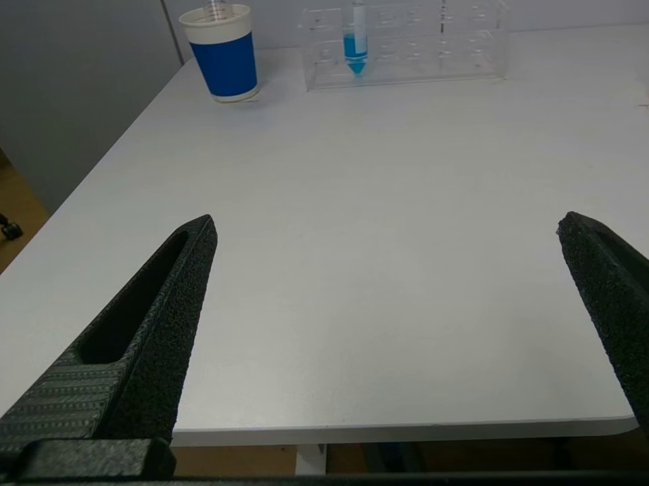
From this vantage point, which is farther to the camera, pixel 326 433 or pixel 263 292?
pixel 263 292

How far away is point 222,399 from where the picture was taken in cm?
23.8

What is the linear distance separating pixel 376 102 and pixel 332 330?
0.309 m

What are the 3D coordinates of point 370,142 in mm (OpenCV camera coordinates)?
(45, -97, 417)

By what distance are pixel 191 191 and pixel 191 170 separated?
3.7 cm

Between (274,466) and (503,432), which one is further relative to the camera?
(274,466)

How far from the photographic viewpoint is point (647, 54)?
501 millimetres

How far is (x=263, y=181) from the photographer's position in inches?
15.29

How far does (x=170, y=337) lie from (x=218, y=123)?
0.433 m

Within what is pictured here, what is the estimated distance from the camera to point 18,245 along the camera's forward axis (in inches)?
66.84

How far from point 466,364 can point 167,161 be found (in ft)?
1.114

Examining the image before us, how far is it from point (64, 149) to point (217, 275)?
0.788m

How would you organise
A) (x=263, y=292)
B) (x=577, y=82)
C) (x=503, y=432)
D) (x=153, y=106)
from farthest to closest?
1. (x=153, y=106)
2. (x=577, y=82)
3. (x=263, y=292)
4. (x=503, y=432)

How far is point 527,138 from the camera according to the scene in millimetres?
391

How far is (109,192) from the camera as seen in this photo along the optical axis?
1.337 feet

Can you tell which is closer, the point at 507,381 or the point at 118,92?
the point at 507,381

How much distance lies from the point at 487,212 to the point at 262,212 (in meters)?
0.176

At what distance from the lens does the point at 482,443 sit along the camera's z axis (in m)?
0.221

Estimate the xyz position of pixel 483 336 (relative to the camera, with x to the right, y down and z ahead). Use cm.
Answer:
(9.1, 5.3, 24.2)

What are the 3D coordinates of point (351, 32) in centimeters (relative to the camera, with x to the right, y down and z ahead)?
(3.2, -24.5, 50.2)

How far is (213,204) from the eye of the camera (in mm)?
373

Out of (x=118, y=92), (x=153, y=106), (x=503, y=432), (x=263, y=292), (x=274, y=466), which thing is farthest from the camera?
(x=118, y=92)

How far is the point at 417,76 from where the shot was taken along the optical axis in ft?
1.720
